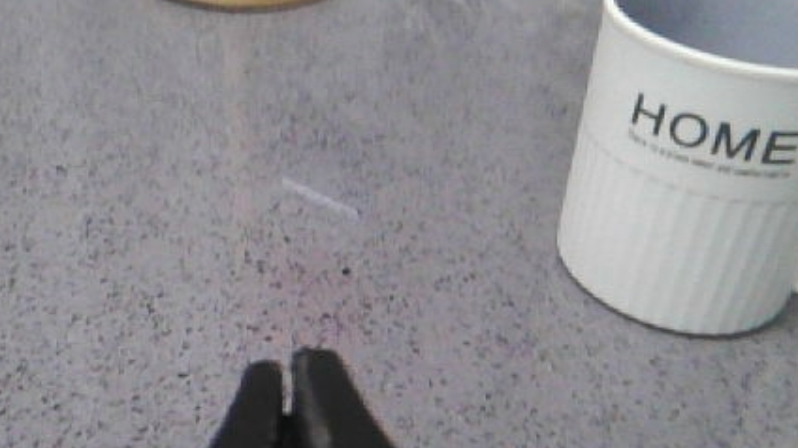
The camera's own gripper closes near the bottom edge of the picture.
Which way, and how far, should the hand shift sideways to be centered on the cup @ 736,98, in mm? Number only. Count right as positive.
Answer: 120
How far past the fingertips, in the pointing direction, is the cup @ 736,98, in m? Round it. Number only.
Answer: 0.15
